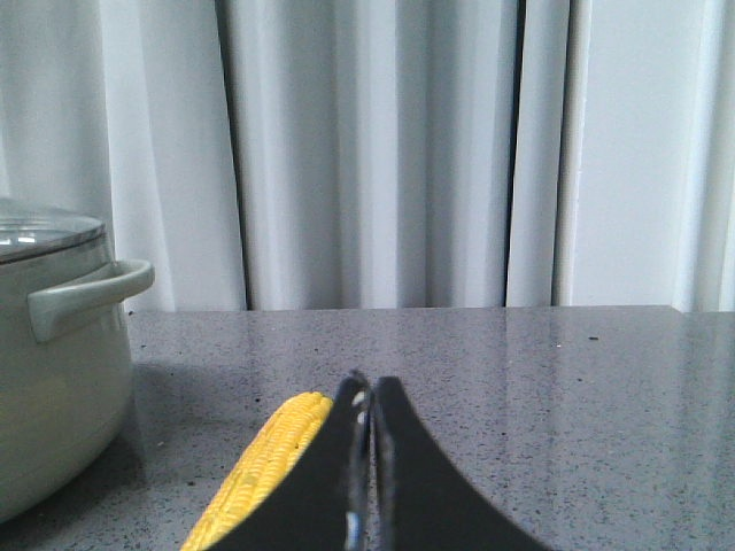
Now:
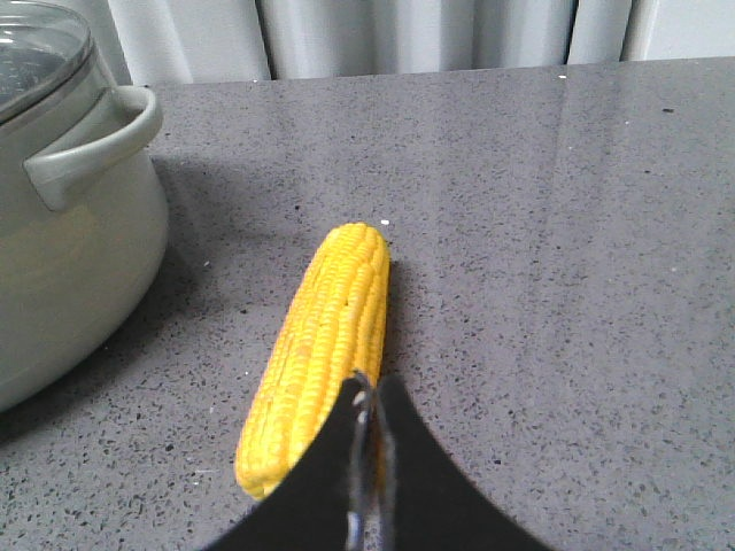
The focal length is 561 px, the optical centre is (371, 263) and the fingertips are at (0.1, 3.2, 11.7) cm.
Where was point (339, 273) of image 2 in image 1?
[292, 424]
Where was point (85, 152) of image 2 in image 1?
[82, 289]
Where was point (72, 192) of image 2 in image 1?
[62, 326]
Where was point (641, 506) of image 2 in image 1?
out of view
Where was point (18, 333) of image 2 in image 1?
out of view
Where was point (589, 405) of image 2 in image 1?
out of view
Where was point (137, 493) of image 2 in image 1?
out of view
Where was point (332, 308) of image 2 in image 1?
[282, 449]
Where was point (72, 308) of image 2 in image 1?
[26, 446]
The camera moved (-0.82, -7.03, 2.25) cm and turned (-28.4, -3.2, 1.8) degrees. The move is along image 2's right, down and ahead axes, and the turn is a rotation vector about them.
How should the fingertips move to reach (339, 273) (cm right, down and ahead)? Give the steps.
Same point in image 1: (292, 424)
Lens distortion: small
Without the rotation = (292, 424) rotated by (28.4, 3.2, -1.8) degrees = (326, 142)
Parallax in y = 142 - 273 = -131 px
Pixels from centre = 142 - 263 = -121 px
Depth = (focal length * move down - pixels from centre * move ahead) / parallax = (561 * (-7.03) - (-121) * 2.25) / (-131) = (-3943.83 - (-272.25)) / (-131) = -3671.58 / (-131) = 28.0 cm
Right of the camera = (x - centre x) * depth / focal length = (339 - 371) * 28.0 / 561 = -1.6 cm
Down from the camera = (y - centre y) * depth / focal length = (273 - 263) * 28.0 / 561 = 0.5 cm
Offset = (right, down, depth) - fingertips = (-1.6, 0.5, 28.0) - (0.1, 3.2, 11.7) = (-1.7, -2.7, 16.3) cm
Between the fingers? no
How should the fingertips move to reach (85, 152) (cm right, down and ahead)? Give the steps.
Same point in image 1: (82, 289)
Lens distortion: small
Without the rotation = (82, 289) rotated by (28.4, 3.2, -1.8) degrees = (90, 6)
Parallax in y = 6 - 152 = -146 px
Pixels from centre = 6 - 263 = -257 px
Depth = (focal length * move down - pixels from centre * move ahead) / parallax = (561 * (-7.03) - (-257) * 2.25) / (-146) = (-3943.83 - (-578.25)) / (-146) = -3365.58 / (-146) = 23.1 cm
Right of the camera = (x - centre x) * depth / focal length = (85 - 371) * 23.1 / 561 = -11.8 cm
Down from the camera = (y - centre y) * depth / focal length = (152 - 263) * 23.1 / 561 = -4.6 cm
Offset = (right, down, depth) - fingertips = (-11.8, -4.6, 23.1) - (0.1, 3.2, 11.7) = (-11.9, -7.8, 11.4) cm
Between the fingers? no
